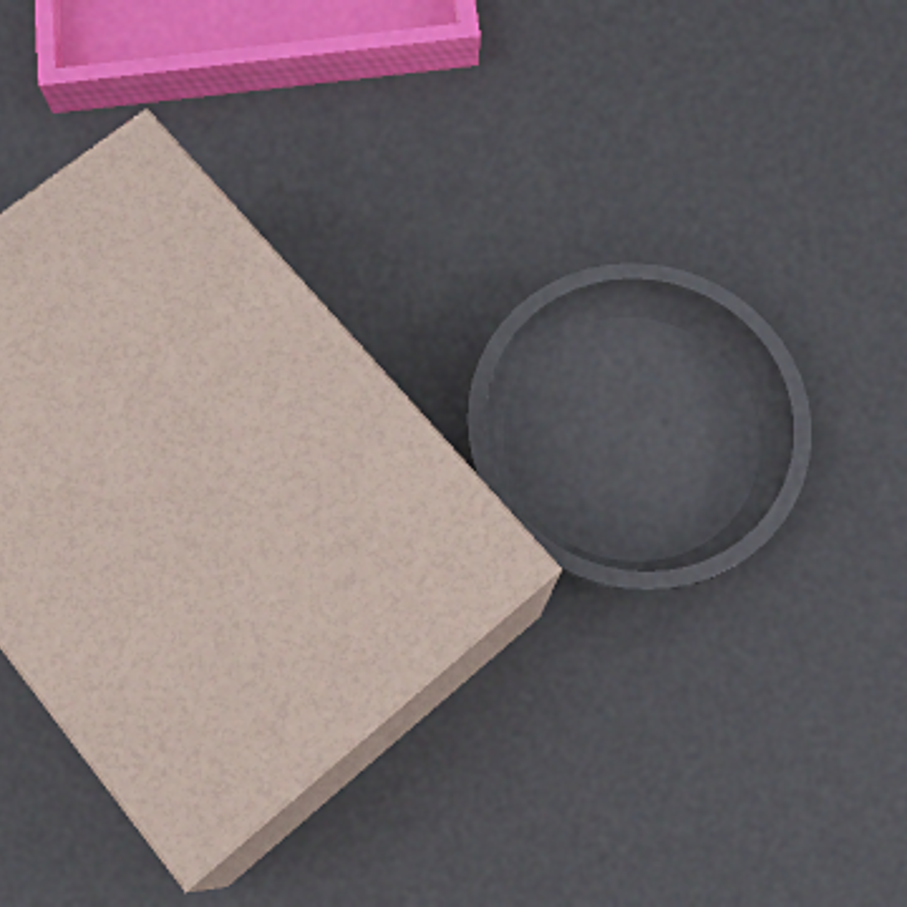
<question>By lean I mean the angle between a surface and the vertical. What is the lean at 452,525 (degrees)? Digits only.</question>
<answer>90</answer>
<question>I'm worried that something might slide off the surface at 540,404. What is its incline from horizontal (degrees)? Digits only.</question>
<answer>0</answer>
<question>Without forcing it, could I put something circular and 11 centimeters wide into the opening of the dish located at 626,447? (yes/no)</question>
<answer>No.</answer>
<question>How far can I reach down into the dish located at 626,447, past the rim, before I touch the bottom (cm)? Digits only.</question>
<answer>1</answer>
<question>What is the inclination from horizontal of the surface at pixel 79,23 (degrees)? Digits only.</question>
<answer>0</answer>
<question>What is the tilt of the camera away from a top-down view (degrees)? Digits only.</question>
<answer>17</answer>
